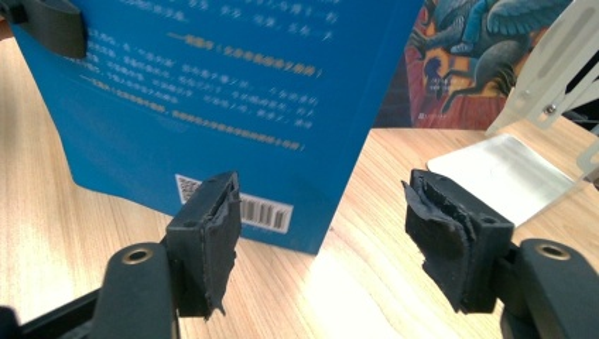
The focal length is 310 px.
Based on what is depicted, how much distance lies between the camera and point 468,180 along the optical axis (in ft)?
0.878

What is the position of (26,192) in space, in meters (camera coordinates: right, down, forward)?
(-0.178, 0.015, 0.199)

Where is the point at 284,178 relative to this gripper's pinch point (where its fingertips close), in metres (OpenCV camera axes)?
(-0.016, -0.004, 0.045)

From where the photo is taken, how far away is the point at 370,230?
21.8cm

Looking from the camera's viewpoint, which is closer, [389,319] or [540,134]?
[389,319]

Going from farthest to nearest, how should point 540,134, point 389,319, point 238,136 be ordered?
point 540,134
point 389,319
point 238,136

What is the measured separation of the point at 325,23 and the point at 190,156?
0.321 feet

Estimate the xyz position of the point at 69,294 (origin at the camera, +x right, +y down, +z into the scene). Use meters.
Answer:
(-0.121, 0.066, 0.162)

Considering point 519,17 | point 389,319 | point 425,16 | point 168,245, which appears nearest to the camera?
point 168,245

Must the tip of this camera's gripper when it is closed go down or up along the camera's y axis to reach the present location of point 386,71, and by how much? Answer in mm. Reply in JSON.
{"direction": "up", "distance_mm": 45}

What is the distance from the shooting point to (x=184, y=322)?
0.160 m

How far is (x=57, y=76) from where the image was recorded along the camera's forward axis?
150 mm

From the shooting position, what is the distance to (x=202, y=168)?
167mm

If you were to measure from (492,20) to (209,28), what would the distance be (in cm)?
25.2

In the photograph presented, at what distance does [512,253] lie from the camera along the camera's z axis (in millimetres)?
68

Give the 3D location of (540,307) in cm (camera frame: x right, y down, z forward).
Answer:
(4.2, 2.4, 5.3)

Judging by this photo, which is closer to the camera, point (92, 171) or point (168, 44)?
point (168, 44)

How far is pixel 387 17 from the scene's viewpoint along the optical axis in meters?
0.102

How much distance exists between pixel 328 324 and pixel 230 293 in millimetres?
58

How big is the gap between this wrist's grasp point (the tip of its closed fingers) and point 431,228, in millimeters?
41

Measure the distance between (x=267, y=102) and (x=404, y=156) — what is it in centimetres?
18.6

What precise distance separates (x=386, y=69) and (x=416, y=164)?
0.593ft

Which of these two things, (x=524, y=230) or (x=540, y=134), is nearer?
(x=524, y=230)

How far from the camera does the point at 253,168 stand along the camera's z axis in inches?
6.21

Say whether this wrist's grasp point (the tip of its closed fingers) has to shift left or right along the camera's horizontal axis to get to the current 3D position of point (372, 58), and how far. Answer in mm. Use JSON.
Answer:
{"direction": "right", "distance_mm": 18}

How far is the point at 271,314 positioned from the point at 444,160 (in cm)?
20.6

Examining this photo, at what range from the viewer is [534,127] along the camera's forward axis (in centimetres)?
34.9
